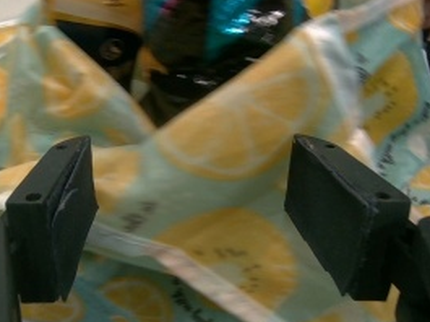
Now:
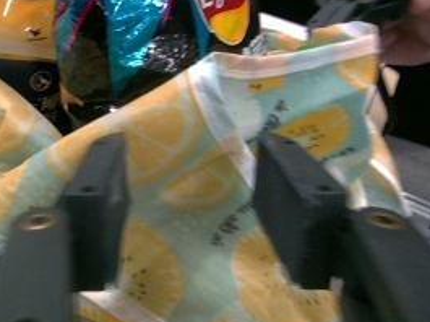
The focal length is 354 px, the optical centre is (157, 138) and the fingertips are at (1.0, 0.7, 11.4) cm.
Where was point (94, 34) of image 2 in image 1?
out of view
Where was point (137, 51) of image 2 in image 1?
[236, 18]
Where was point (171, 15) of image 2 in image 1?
out of view
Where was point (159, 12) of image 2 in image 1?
out of view
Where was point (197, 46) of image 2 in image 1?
[292, 20]
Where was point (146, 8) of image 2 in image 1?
out of view
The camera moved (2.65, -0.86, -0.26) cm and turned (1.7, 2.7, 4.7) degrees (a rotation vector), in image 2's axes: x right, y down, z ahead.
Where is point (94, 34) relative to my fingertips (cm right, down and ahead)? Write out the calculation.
Same point in image 1: out of view, so can't triangulate
Depth ~ 12.6 cm
Right of the camera = (x - centre x) * depth / focal length = (94 - 157) * 12.6 / 354 = -2.2 cm
Down from the camera = (y - centre y) * depth / focal length = (34 - 138) * 12.6 / 354 = -3.7 cm
From the fingertips = (right, down, depth) - fingertips = (-2.2, -3.7, 12.6) - (1.0, 0.7, 11.4) = (-3.2, -4.4, 1.2) cm
Between the fingers? no
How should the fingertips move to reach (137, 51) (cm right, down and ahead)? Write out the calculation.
Same point in image 1: (236, 18)
Lens distortion: small
With the camera's turn undone = (236, 18) rotated by (-1.7, -2.7, -4.7) degrees = (209, 25)
Disparity in x = 209 - 137 = 72 px
Pixels from centre = 209 - 157 = 52 px
Depth = (focal length * move right - pixels from centre * move ahead) / disparity = (354 * 2.65 - 52 * (-0.26)) / 72 = (938.1 - (-13.52)) / 72 = 951.62 / 72 = 13.2 cm
Right of the camera = (x - centre x) * depth / focal length = (137 - 157) * 13.2 / 354 = -0.7 cm
Down from the camera = (y - centre y) * depth / focal length = (51 - 138) * 13.2 / 354 = -3.2 cm
From the fingertips = (right, down, depth) - fingertips = (-0.7, -3.2, 13.2) - (1.0, 0.7, 11.4) = (-1.7, -3.9, 1.8) cm
Between the fingers? no
